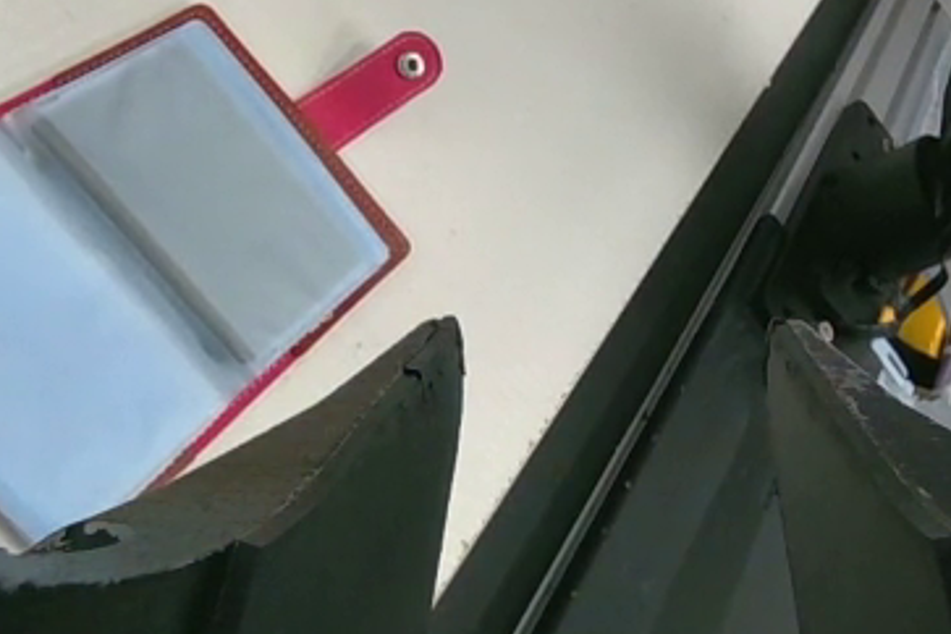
Sideways distance, fingertips to the card holder at pixel x=66, y=284?
Answer:
14cm to the left
How much reach is still needed along the approach axis to get level with the card holder at pixel x=66, y=284?
Answer:
approx. 7cm
